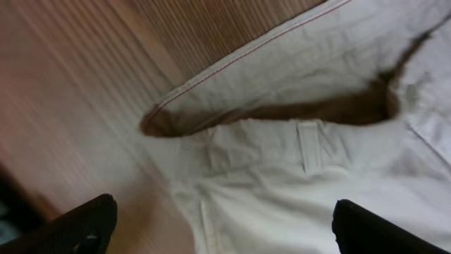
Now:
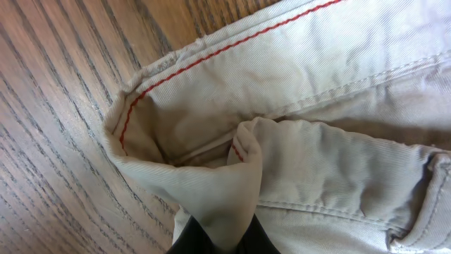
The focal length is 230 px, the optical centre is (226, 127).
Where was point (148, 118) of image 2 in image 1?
[173, 118]
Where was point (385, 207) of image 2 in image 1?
[303, 147]
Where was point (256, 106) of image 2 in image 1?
[220, 105]
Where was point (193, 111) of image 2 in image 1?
[192, 111]
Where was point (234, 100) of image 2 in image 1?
[209, 104]
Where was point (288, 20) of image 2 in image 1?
[226, 63]
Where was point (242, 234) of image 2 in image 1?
on the gripper
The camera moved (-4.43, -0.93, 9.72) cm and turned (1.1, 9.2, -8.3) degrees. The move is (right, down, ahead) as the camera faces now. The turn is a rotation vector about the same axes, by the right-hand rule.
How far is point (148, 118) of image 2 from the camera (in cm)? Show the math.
Match in image 1: (173, 118)
Lens distortion: small
With the camera's turn undone = (173, 118) rotated by (-1.1, -9.2, 8.3) degrees = (134, 111)
Parallax in x = 134 − 148 = -14 px
Pixels from centre = 134 − 226 = -92 px
Depth = (focal length × move right − pixels from centre × move ahead) / parallax = (230 × (-4.43) − (-92) × 9.72) / (-14) = (-1018.9 − (-894.24)) / (-14) = -124.66 / (-14) = 8.9 cm
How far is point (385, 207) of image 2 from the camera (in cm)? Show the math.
Match in image 1: (303, 147)
Lens distortion: small
With the camera's turn undone = (303, 147) rotated by (-1.1, -9.2, 8.3) degrees = (260, 159)
Parallax in x = 260 − 385 = -125 px
Pixels from centre = 260 − 226 = 34 px
Depth = (focal length × move right − pixels from centre × move ahead) / parallax = (230 × (-4.43) − 34 × 9.72) / (-125) = (-1018.9 − 330.48) / (-125) = -1349.38 / (-125) = 10.8 cm
